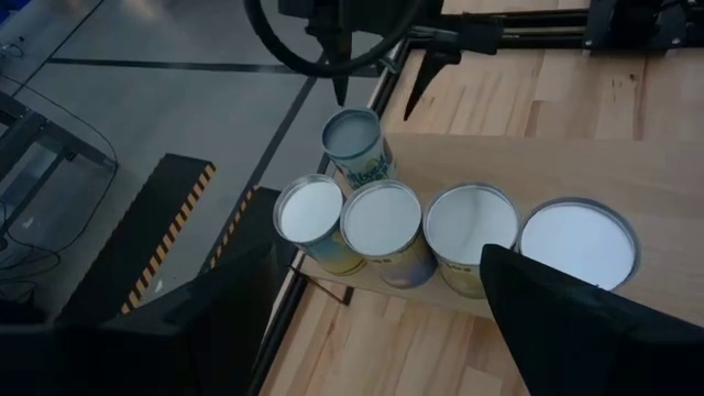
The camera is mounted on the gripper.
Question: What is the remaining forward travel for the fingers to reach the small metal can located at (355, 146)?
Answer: 25.6 cm.

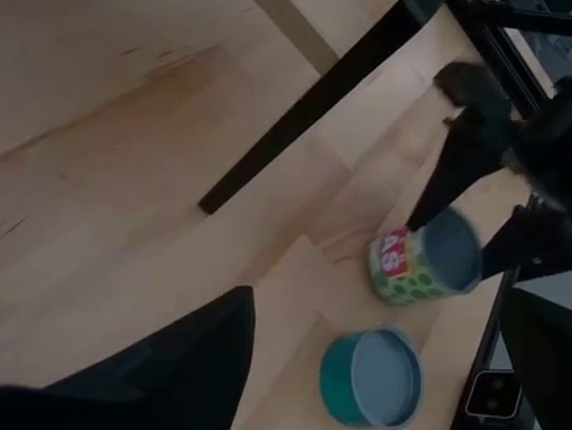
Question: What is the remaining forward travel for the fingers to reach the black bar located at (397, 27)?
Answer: 5.0 cm.

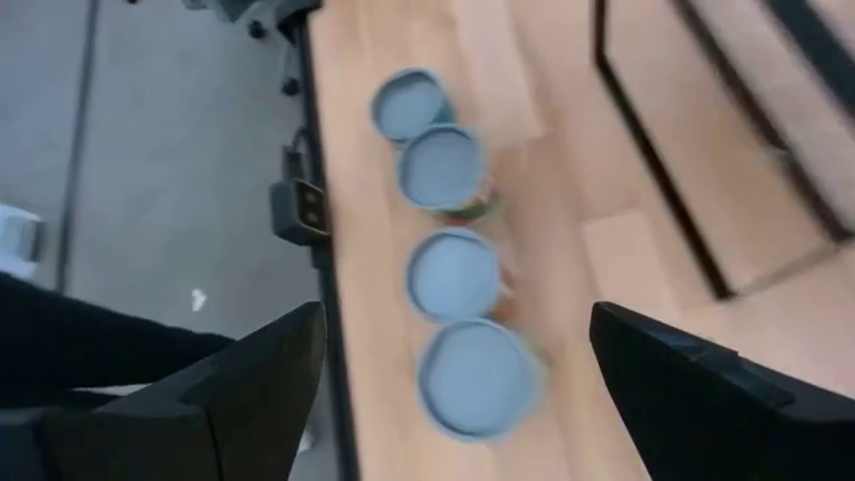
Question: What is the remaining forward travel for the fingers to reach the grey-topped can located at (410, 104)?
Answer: 28.1 cm.

